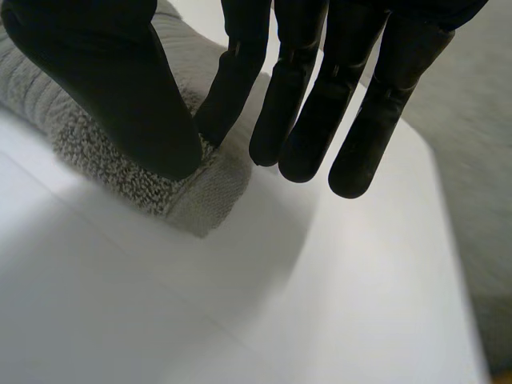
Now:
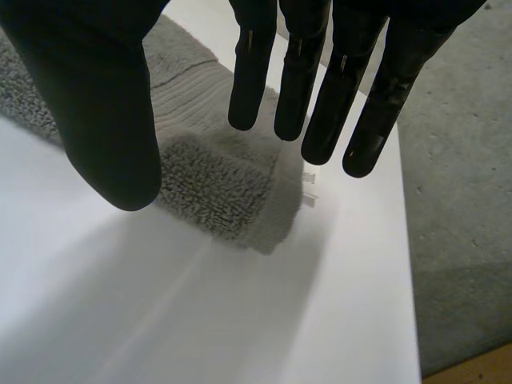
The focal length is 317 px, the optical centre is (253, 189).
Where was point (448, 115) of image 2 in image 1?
[485, 145]
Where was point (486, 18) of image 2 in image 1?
out of view
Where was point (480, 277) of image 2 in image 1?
[492, 306]
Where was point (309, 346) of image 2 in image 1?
out of view
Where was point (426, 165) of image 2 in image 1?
[453, 193]
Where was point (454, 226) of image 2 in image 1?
[473, 255]
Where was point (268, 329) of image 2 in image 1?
out of view
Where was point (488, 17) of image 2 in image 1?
out of view
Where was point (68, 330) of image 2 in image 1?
out of view
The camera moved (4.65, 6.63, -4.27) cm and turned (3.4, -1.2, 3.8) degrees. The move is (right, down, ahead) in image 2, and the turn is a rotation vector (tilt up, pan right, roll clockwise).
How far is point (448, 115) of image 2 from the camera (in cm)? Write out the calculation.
Match in image 1: (485, 145)
Lens distortion: small
Corrected for the turn = (485, 145) rotated by (-3.4, 1.2, -3.8) degrees = (491, 148)
Shift in x = 491 − 448 = 43 px
Pixels from centre = 491 − 253 = 238 px
Depth = (focal length × move right − pixels from centre × move ahead) / shift = (317 × 4.65 − 238 × (-4.27)) / 43 = (1474.05 − (-1016.26)) / 43 = 2490.31 / 43 = 57.9 cm
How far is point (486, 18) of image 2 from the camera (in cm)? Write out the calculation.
Match in image 1: out of view, so can't triangulate
Depth by eye ≈ 49.8 cm
